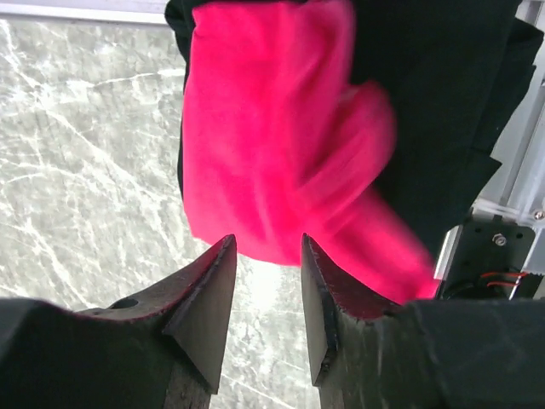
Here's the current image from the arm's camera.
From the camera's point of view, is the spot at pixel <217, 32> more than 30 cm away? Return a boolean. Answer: false
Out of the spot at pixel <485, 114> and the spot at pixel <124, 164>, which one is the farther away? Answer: spot at pixel <124, 164>
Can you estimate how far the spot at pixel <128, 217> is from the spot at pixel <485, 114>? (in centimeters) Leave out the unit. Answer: 39.3
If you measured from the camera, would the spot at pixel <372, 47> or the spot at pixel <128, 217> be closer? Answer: spot at pixel <372, 47>
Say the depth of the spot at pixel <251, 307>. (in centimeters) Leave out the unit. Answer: 43.3
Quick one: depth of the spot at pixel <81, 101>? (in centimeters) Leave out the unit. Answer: 37.0
